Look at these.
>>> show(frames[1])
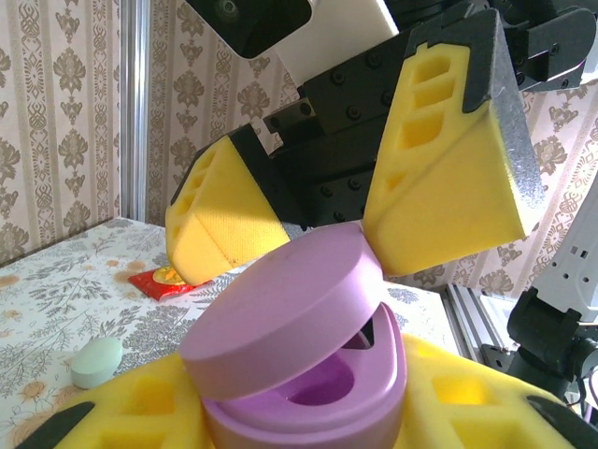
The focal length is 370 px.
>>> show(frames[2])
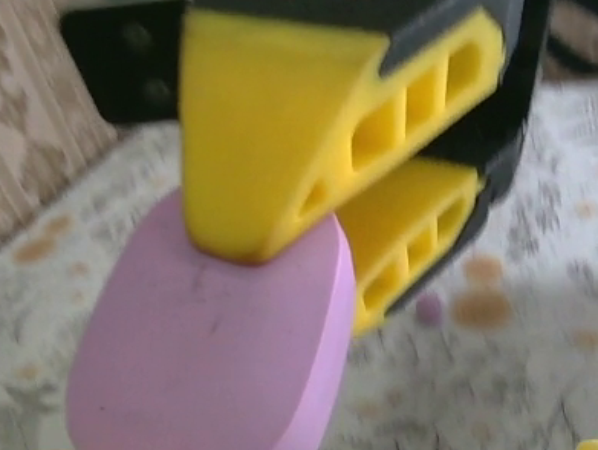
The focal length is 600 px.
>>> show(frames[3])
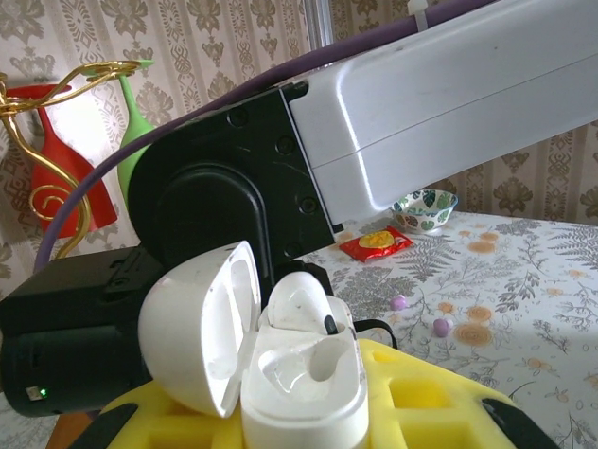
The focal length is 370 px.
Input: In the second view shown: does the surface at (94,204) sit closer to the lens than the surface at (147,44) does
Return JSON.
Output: {"estimate": false}
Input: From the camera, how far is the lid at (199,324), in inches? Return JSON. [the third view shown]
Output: {"estimate_in": 2.1}
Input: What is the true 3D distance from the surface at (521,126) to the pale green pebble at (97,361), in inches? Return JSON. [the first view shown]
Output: {"estimate_in": 17.2}
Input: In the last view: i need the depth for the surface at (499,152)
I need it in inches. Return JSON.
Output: {"estimate_in": 5.5}
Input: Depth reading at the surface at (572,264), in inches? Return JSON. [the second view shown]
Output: {"estimate_in": 16.1}
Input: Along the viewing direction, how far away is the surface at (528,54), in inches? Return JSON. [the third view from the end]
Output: {"estimate_in": 7.6}
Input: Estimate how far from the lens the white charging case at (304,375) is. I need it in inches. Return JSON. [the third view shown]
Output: {"estimate_in": 2.4}
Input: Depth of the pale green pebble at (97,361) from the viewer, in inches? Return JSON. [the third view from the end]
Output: {"estimate_in": 15.2}
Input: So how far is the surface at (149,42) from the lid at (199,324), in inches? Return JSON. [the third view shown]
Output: {"estimate_in": 24.8}
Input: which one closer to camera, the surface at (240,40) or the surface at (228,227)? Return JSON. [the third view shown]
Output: {"estimate": "surface at (228,227)"}
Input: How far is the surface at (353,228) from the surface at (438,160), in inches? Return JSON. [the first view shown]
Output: {"estimate_in": 1.0}
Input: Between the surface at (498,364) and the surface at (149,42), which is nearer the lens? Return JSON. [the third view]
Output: {"estimate": "surface at (498,364)"}
